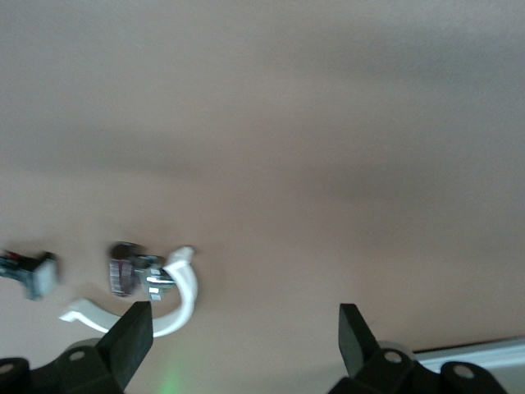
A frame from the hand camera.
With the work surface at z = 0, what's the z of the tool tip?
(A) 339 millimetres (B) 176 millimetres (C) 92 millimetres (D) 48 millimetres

B

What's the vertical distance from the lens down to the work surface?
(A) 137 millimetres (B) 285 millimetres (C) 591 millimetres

B

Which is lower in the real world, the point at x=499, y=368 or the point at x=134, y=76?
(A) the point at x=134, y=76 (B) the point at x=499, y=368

A

